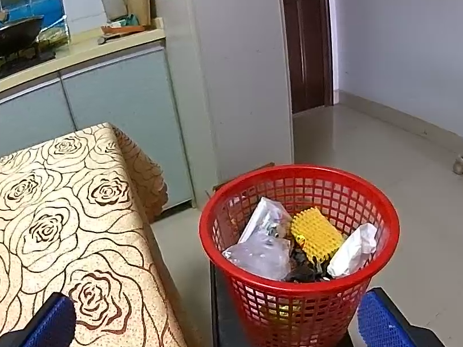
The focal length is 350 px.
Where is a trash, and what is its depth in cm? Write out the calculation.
Location: (269, 218)
Opposite edges: (250, 218), (286, 236)
Span in pixels = sqrt((286 - 250)^2 + (236 - 218)^2) = 40 px
Actual span ≈ 4.9 cm
Distance from the camera = focal length * actual span / span in pixels = 350 * 4.9 / 40 = 42.9 cm
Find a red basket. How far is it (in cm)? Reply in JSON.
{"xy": [288, 321], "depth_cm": 32.5}
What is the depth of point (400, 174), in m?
1.54
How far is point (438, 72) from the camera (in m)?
1.58
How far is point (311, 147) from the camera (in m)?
1.89
